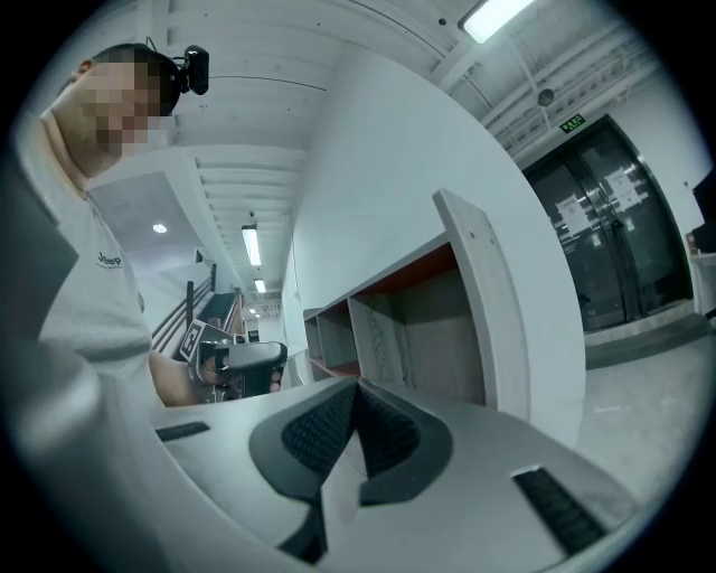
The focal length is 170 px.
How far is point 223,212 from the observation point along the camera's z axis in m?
1.714

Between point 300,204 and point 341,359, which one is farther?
point 300,204

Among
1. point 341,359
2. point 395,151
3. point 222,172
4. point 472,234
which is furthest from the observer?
point 222,172

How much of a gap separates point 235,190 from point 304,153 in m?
0.965

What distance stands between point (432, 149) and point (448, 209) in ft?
0.800

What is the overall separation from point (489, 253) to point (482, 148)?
0.616ft

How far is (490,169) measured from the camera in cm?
18.6

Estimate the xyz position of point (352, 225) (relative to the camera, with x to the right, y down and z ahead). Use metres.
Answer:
(-0.015, -0.214, 0.593)

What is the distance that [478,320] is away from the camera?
12.4 centimetres

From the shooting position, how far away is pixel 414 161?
0.316m

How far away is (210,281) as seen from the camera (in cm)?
461.8

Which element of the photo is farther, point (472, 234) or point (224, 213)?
point (224, 213)

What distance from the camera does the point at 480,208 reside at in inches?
8.45

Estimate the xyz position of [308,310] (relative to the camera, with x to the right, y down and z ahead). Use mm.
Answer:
(-259, 139, 873)

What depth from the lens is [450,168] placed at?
247 mm

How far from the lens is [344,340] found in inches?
23.95

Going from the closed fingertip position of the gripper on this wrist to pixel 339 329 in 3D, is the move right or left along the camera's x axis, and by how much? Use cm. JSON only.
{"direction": "left", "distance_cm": 5.8}

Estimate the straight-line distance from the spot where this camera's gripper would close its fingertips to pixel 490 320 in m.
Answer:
0.122

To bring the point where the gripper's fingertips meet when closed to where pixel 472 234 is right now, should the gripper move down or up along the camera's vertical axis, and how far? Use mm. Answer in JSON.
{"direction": "up", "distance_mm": 104}

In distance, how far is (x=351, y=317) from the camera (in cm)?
33.8

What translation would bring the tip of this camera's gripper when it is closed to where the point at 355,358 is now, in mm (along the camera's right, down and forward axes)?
(0, 224, 493)

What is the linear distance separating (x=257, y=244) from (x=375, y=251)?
7.070ft

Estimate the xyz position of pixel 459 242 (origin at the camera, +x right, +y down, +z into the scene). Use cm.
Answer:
(9.3, -3.9, 13.9)

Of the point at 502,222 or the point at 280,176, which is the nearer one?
the point at 502,222

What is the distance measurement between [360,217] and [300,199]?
1.252m

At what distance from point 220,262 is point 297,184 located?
2010 mm

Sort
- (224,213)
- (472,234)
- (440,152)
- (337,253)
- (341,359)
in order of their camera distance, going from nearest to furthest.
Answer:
(472,234), (440,152), (341,359), (337,253), (224,213)
